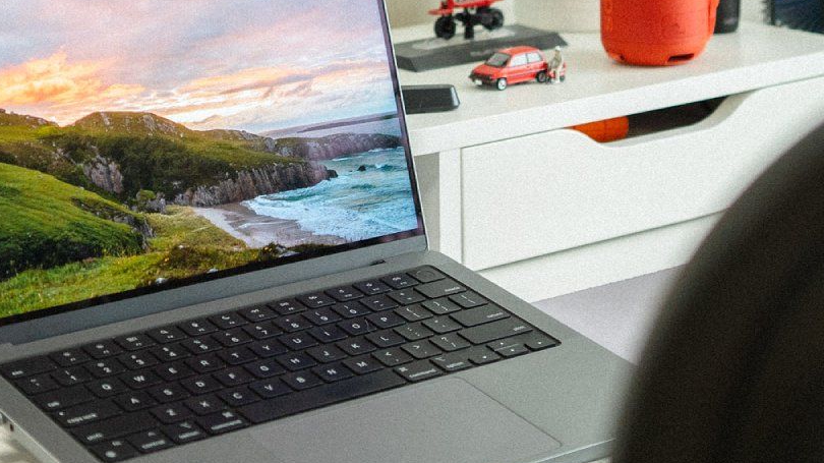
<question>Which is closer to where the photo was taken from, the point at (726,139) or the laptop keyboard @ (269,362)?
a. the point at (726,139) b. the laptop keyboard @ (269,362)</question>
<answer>b. the laptop keyboard @ (269,362)</answer>
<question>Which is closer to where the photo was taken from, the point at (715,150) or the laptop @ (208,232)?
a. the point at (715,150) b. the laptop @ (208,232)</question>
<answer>b. the laptop @ (208,232)</answer>
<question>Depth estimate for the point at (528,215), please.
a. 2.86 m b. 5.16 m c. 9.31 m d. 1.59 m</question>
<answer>d. 1.59 m</answer>
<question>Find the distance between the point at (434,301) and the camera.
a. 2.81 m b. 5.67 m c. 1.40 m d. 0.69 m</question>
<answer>c. 1.40 m</answer>
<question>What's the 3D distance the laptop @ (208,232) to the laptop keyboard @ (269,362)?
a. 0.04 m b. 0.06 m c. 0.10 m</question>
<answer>c. 0.10 m</answer>
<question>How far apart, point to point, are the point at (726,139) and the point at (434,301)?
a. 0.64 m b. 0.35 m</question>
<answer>b. 0.35 m</answer>
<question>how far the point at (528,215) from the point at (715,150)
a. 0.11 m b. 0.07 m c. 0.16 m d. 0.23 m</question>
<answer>c. 0.16 m</answer>
